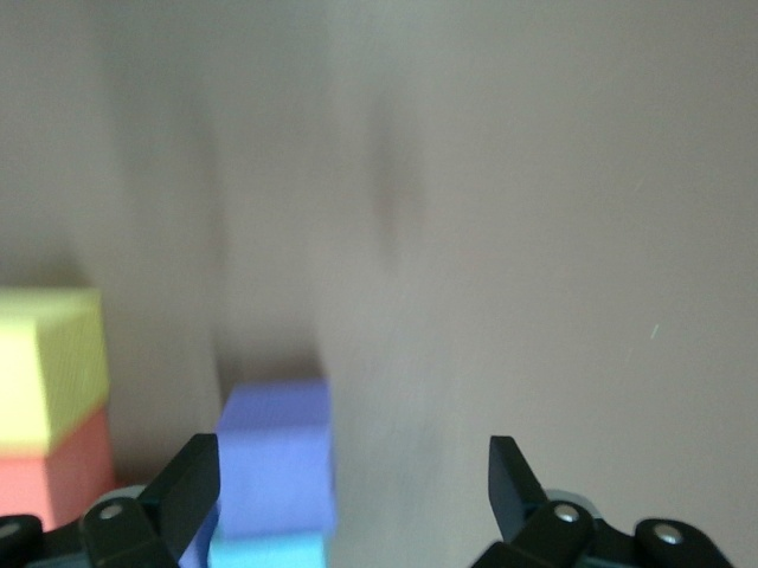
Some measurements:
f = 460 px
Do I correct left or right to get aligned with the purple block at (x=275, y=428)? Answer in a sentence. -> To center on the purple block at (x=275, y=428), the arm must translate left.
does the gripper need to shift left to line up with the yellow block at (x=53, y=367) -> Yep
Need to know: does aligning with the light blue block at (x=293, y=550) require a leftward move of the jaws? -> Yep
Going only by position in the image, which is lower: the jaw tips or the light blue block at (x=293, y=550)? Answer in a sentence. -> In the image, the light blue block at (x=293, y=550) appears lower than the jaw tips.
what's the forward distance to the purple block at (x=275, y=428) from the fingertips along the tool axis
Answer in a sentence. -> The axial distance from the jaws to the purple block at (x=275, y=428) is 5.7 cm.
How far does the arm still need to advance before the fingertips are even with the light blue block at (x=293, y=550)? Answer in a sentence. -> The gripper's remaining advance to be level with the light blue block at (x=293, y=550) is 5.3 cm.
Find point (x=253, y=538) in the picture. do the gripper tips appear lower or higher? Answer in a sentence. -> The gripper tips are higher in the picture.
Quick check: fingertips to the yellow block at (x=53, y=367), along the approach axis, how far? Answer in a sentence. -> The approach-axis offset between the TCP and the yellow block at (x=53, y=367) is 6.2 cm.
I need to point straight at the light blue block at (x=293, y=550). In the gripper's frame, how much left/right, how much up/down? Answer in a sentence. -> Aligning the claw with the light blue block at (x=293, y=550) in the gripper frame takes 3.4 cm to the left and 7.1 cm down.
